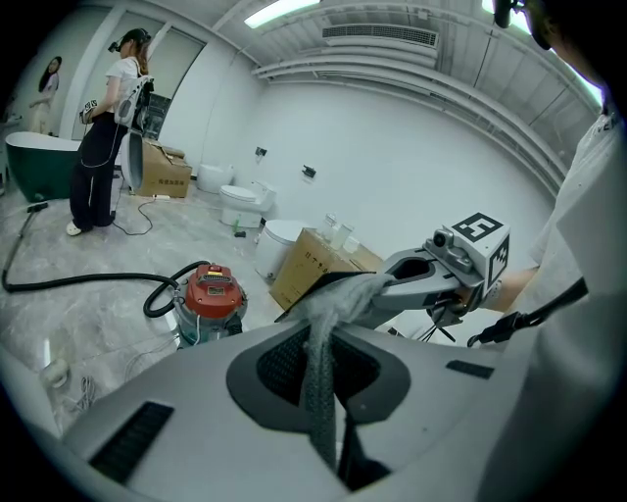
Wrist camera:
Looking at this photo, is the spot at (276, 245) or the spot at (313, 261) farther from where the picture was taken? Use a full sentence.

Looking at the spot at (276, 245) and the spot at (313, 261), the one further back is the spot at (276, 245).

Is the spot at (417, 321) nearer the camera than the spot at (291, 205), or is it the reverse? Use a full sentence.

For the spot at (417, 321) versus the spot at (291, 205), closer to the camera is the spot at (417, 321).

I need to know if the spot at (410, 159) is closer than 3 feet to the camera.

No.

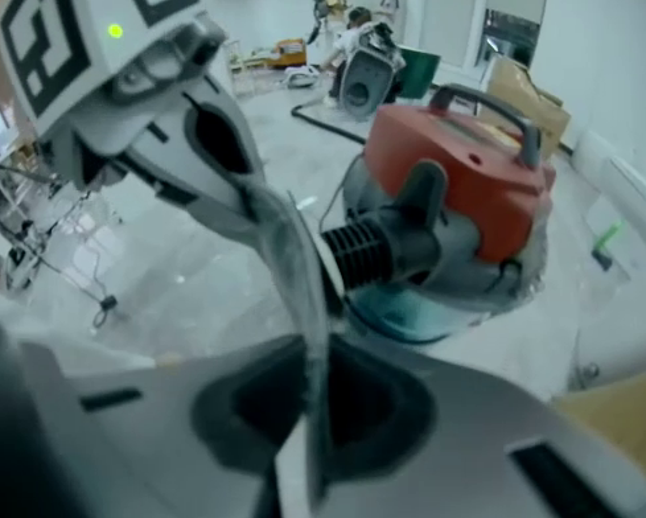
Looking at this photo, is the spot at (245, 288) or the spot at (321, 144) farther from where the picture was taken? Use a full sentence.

Looking at the spot at (245, 288) and the spot at (321, 144), the one further back is the spot at (321, 144).

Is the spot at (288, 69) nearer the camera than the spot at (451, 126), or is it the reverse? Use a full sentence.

For the spot at (288, 69) versus the spot at (451, 126), closer to the camera is the spot at (451, 126).

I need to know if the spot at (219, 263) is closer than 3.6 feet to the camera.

Yes.

